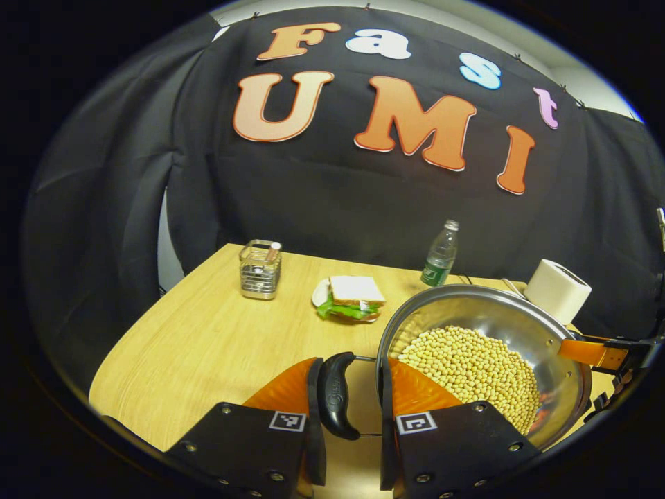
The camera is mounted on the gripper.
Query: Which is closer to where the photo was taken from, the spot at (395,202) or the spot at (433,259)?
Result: spot at (433,259)
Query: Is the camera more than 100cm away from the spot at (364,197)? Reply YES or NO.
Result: NO.
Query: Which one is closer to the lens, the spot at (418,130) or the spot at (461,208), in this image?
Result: spot at (418,130)
